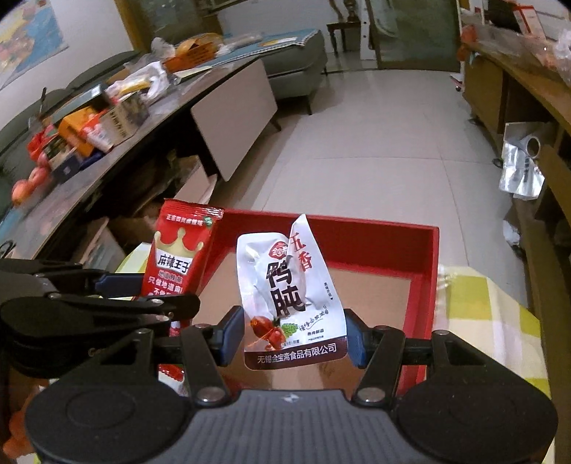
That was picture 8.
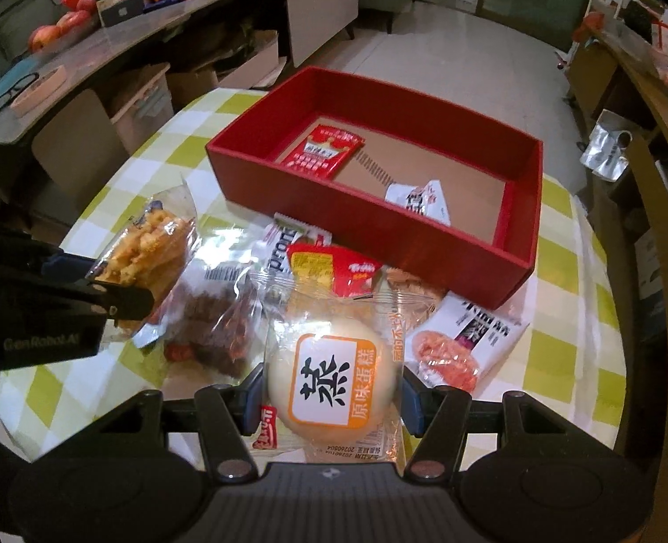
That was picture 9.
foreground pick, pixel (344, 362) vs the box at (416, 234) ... pixel (344, 362)
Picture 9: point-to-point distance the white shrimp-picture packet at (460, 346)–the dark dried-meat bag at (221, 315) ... 18 cm
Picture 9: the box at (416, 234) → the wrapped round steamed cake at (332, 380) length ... 15 cm
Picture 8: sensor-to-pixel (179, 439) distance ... 4 cm
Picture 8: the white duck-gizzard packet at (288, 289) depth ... 14 cm
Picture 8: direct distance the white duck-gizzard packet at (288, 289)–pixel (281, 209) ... 72 cm
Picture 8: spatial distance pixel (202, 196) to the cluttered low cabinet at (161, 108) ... 30 cm
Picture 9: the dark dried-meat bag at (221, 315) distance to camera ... 24 cm
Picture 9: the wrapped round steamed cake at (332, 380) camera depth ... 11 cm
